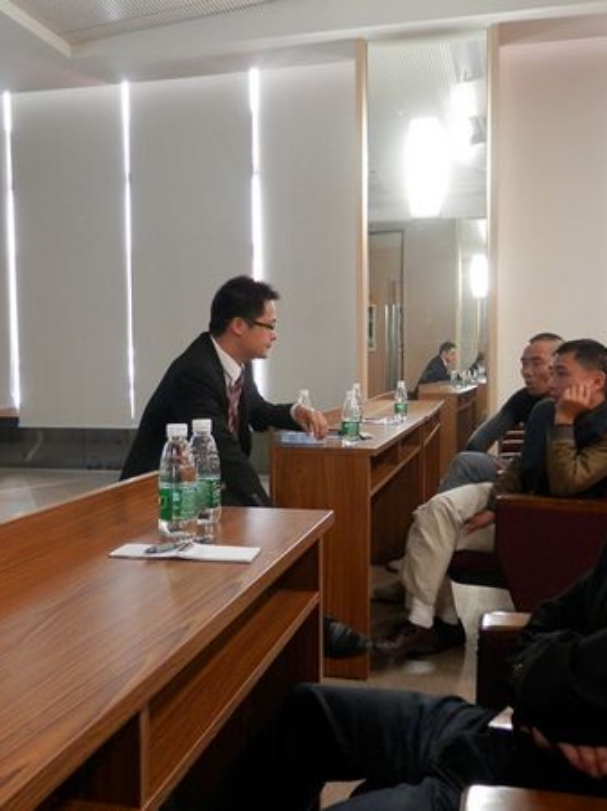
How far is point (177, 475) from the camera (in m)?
1.35
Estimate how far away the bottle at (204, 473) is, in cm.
147.0
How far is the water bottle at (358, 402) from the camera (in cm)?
351.8
